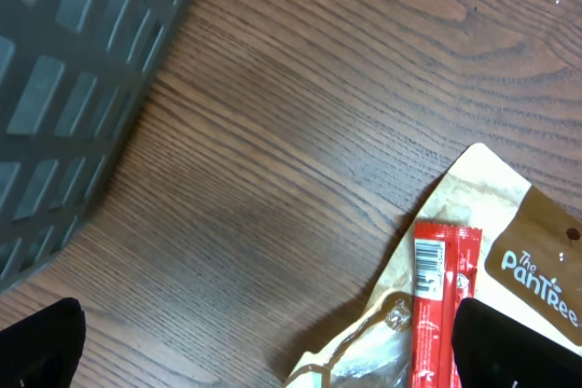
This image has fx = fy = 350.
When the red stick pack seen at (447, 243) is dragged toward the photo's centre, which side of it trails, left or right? right
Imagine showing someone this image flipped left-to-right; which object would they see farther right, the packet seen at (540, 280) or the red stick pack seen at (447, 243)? the red stick pack
